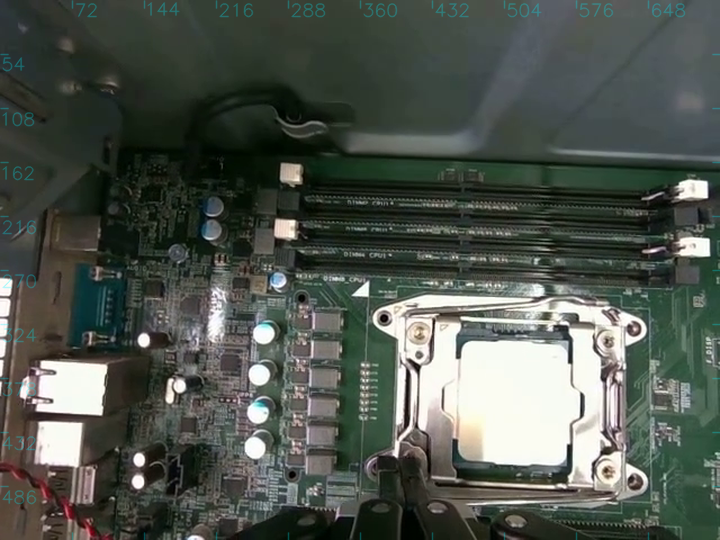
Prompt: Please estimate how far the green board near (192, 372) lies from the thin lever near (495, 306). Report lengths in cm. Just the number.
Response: 11.7

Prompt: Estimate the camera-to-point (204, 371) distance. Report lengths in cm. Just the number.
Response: 16.9

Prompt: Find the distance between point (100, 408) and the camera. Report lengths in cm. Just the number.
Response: 14.1

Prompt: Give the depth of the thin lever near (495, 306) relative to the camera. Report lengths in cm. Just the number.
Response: 16.5

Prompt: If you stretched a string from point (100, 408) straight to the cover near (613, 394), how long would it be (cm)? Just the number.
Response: 17.6

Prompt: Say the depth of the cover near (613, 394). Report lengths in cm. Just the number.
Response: 15.9

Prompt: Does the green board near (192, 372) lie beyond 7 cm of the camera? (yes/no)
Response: Yes

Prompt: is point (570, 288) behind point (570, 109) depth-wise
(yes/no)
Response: Yes

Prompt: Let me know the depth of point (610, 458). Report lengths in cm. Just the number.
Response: 15.8

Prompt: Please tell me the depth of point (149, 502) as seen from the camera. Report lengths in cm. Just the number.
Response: 16.3

